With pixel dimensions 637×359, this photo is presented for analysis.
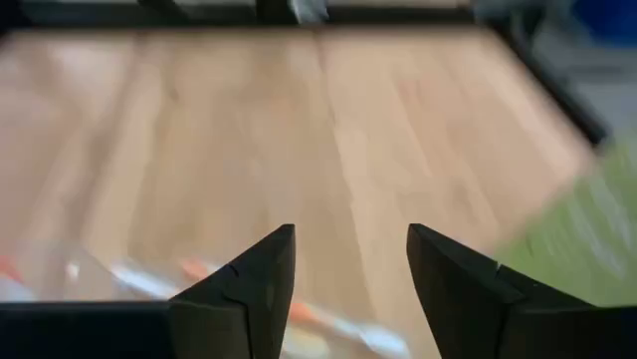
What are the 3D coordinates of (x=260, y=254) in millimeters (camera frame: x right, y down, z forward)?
(-15, 18, 79)

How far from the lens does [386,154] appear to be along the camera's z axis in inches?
14.06

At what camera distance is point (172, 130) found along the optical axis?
1.166 ft

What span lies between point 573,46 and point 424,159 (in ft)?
8.52

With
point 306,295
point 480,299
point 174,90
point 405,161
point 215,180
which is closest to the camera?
point 480,299

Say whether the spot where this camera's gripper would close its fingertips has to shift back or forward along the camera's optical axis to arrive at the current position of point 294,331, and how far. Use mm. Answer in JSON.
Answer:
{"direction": "forward", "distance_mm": 128}

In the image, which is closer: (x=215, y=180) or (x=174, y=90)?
(x=215, y=180)

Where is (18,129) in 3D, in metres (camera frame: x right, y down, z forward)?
(-0.321, -0.056, 0.341)

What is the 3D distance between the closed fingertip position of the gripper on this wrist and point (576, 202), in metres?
0.14

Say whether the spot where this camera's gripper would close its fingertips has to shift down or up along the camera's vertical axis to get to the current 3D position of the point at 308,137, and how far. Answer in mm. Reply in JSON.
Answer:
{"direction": "up", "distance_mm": 69}

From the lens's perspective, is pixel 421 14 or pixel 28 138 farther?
pixel 421 14

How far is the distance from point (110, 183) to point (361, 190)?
24.3 cm

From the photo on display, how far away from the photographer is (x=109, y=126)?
0.35 m

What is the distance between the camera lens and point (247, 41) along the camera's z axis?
18.75 inches

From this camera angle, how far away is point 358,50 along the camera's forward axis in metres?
0.48

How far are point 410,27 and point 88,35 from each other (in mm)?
489

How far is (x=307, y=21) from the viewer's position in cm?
49.0

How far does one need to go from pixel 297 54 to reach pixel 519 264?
0.39 metres

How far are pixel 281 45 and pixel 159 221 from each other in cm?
31.7

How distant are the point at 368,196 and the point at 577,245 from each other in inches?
6.91

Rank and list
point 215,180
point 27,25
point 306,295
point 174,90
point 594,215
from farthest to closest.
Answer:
point 27,25 → point 174,90 → point 215,180 → point 306,295 → point 594,215

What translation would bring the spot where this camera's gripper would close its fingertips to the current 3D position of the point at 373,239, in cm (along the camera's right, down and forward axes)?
(3.8, 3.3, 18.0)

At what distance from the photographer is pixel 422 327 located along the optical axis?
245 mm

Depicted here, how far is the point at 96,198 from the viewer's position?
0.970 ft

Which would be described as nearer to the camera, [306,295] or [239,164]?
[306,295]

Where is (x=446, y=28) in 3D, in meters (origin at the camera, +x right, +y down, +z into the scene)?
(0.215, -0.259, 0.541)

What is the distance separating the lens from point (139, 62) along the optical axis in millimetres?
426
